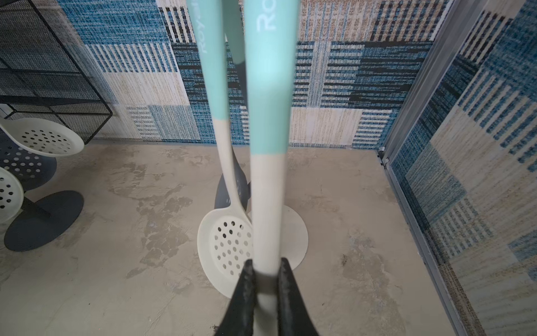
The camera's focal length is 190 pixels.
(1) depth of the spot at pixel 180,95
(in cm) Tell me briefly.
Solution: The spot at pixel 180,95 sits about 51.4 cm away.
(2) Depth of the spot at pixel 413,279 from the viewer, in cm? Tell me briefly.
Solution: It's about 33.0 cm away.
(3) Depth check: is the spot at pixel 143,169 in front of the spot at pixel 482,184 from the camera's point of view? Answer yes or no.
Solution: No.
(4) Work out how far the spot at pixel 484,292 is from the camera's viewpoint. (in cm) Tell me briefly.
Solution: 29.5 cm from the camera.
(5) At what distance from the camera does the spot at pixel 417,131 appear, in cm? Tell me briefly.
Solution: It's roughly 45.5 cm from the lens.
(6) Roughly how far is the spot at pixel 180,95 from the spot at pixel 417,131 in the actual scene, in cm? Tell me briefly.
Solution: Somewhere around 61.0 cm.
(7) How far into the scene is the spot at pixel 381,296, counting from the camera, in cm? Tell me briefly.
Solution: Somewhere near 31.6 cm.
